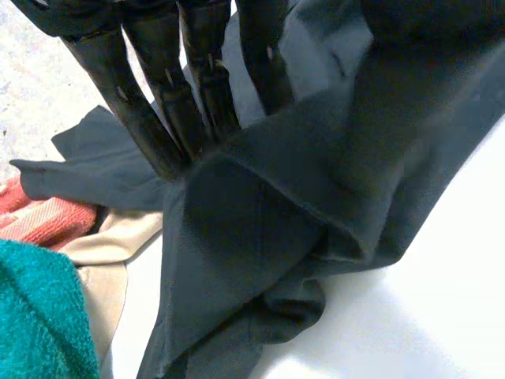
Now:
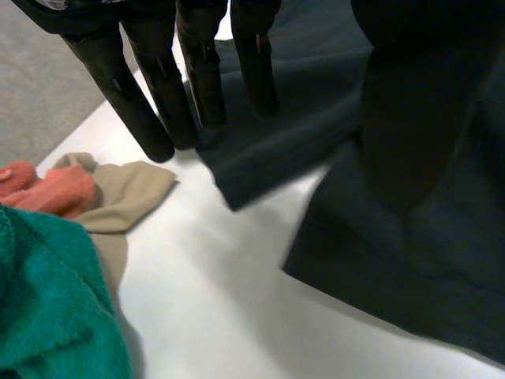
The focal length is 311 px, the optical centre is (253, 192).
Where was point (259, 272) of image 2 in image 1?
[297, 340]
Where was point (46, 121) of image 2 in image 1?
[61, 131]
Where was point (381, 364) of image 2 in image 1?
out of view
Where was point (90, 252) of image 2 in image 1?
[73, 295]
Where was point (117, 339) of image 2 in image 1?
out of view
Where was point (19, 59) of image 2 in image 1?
[32, 66]
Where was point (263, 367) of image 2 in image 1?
out of view
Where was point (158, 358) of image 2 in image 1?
out of view
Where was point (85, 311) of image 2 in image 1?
out of view
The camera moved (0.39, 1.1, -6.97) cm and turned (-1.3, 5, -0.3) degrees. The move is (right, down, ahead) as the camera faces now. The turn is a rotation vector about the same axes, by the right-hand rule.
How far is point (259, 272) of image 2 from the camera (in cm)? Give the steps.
In image 1: (297, 340)
Lens distortion: small
Corrected for the turn = (297, 340) rotated by (1.3, -5, 0.3) degrees = (269, 330)
Disparity in y = 330 - 272 = 58 px
Pixels from centre = 330 - 192 = 138 px
Depth = (focal length * move down - pixels from centre * move ahead) / disparity = (311 * 1.1 - 138 * (-6.97)) / 58 = (342.1 - (-961.86)) / 58 = 1303.96 / 58 = 22.5 cm
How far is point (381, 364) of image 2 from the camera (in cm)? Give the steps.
In image 1: out of view, so can't triangulate
Estimated depth ≈ 16.4 cm
